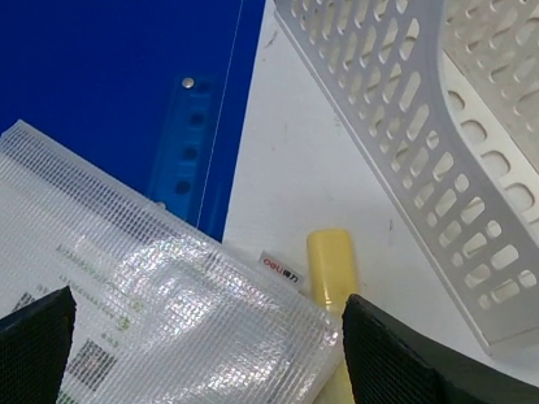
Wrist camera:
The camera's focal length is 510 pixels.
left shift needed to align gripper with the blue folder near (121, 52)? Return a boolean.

true

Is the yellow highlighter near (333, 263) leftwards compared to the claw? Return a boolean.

false

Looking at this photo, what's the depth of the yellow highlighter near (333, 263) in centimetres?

about 26.8 cm

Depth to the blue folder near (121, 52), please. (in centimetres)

about 33.2 cm

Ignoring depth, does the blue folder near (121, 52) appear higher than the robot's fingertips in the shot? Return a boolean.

true

